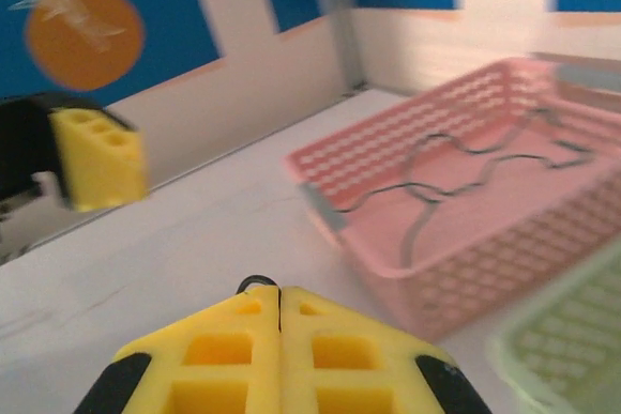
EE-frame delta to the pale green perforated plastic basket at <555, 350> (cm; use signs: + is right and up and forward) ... [14, -11, 8]
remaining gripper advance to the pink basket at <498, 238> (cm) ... 14
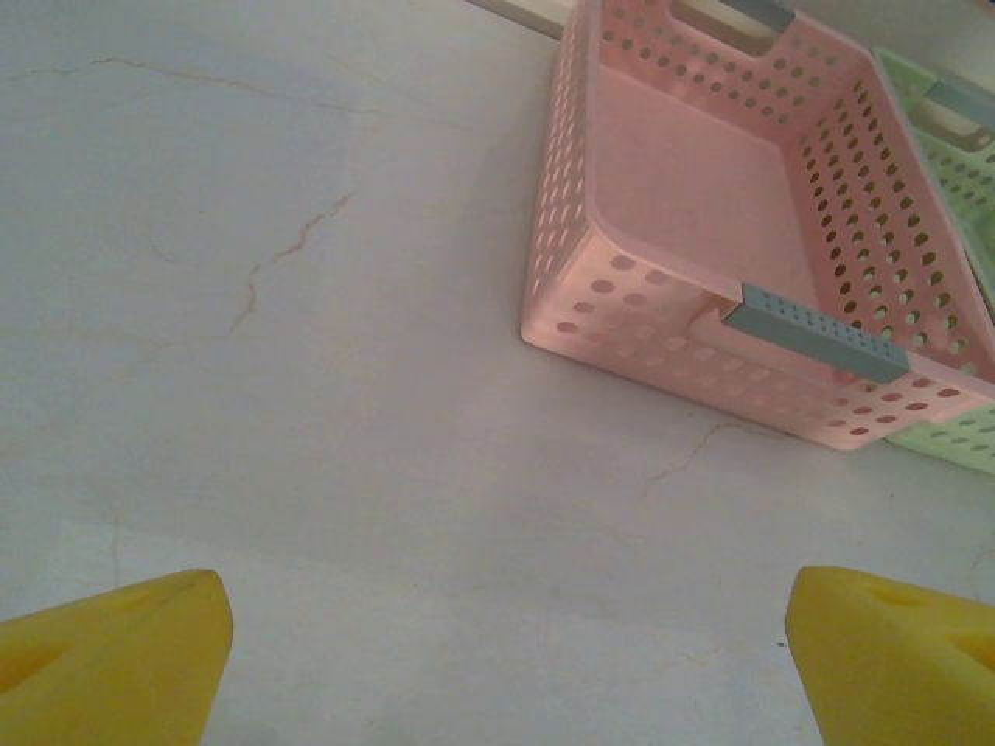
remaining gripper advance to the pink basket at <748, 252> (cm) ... 31
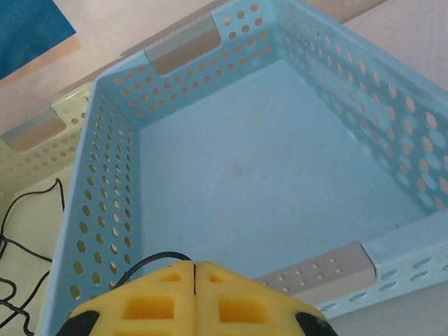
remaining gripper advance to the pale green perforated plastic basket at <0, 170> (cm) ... 29
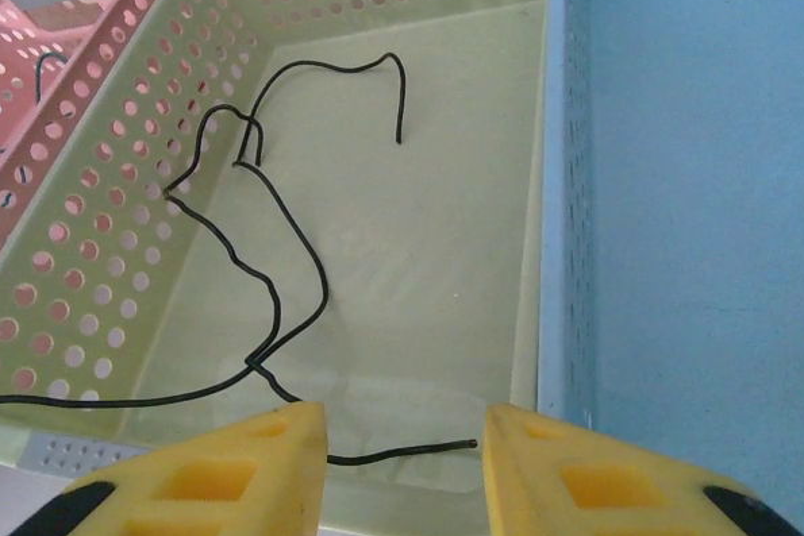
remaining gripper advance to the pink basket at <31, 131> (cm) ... 19
